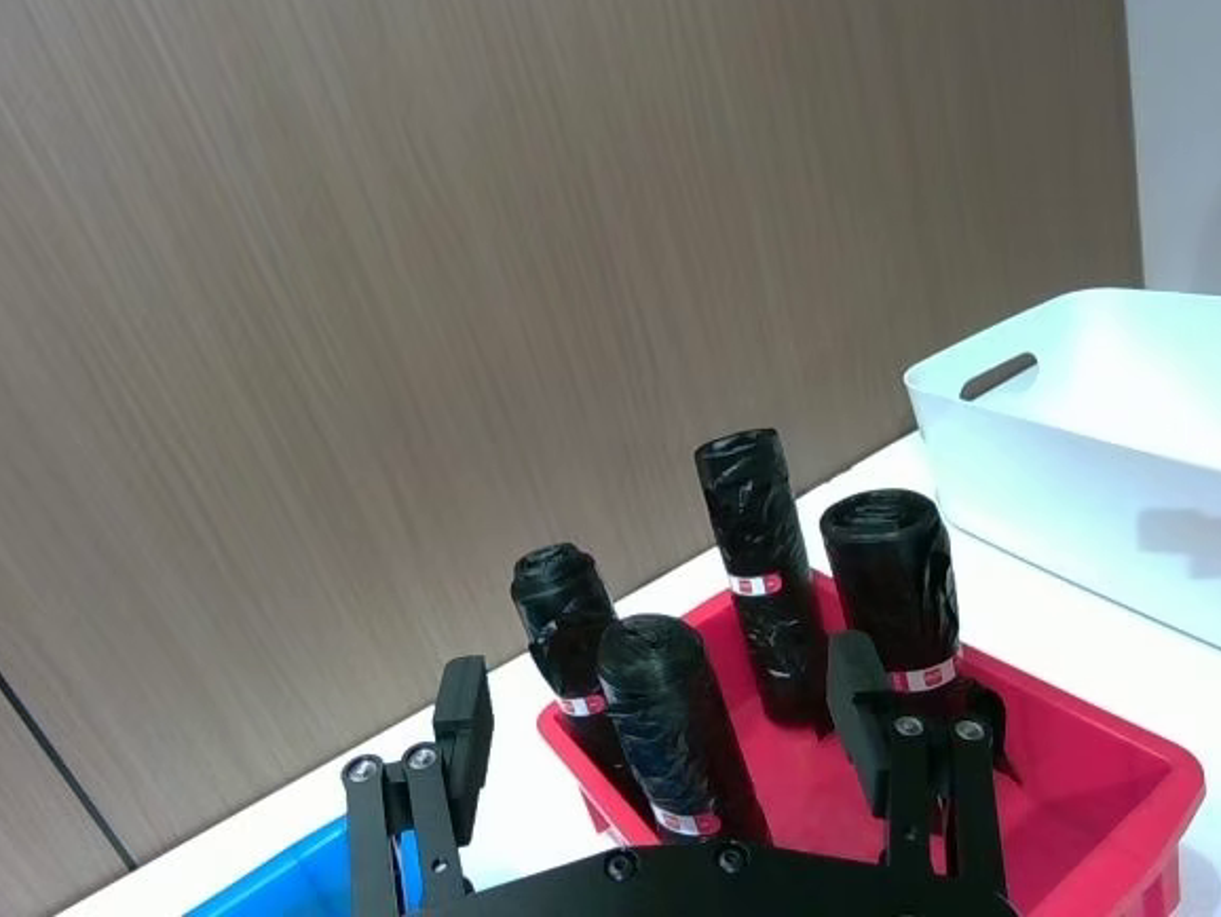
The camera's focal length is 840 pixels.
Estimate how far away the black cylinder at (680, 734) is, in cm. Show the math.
Real size ≈ 4.1 cm
Opposite edges: (626, 754), (729, 718)
Size in pixels = √((729 − 626)² + (754 − 718)²) = 109 px
Distance from the camera = focal length × real size / size in pixels = 840 × 4.1 / 109 = 31.6 cm
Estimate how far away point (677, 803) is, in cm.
30.5
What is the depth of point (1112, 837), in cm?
28.4
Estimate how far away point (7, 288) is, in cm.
43.5
